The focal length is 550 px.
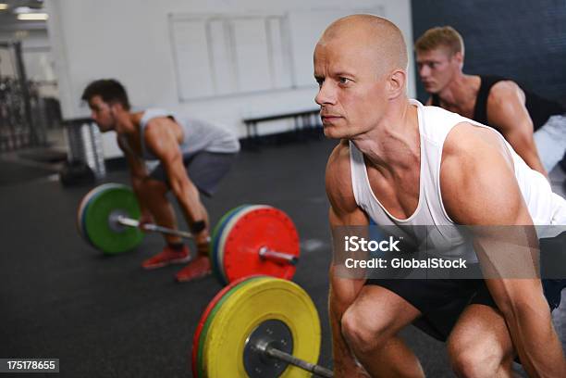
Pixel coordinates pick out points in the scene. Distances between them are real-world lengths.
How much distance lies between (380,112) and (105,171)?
5.08m

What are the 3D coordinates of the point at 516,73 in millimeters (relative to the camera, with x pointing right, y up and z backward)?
(1200, 592, -2816)

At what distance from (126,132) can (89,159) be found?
307cm

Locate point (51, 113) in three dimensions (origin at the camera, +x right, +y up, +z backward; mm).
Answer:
(-4889, 1591, -11562)

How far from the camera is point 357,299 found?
1092 mm

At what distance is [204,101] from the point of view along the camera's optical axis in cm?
617

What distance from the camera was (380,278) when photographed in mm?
1108

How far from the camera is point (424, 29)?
6844 mm

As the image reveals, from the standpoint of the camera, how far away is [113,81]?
93.7 inches

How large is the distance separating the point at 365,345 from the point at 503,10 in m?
3.82

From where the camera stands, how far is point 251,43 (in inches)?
248

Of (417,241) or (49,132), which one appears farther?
(49,132)

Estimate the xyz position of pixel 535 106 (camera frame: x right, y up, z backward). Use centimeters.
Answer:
(82, 27, -177)

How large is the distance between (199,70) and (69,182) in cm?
190

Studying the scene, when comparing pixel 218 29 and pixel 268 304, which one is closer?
pixel 268 304

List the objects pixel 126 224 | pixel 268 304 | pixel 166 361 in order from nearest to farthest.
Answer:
1. pixel 268 304
2. pixel 166 361
3. pixel 126 224

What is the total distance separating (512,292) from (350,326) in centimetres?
32

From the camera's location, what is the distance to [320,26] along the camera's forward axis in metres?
6.72

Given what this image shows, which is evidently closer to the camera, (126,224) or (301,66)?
(126,224)

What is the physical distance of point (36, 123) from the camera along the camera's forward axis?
28.3ft

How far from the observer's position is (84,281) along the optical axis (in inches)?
99.2

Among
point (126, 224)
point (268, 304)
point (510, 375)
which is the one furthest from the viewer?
point (126, 224)

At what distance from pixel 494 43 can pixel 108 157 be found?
3.81m
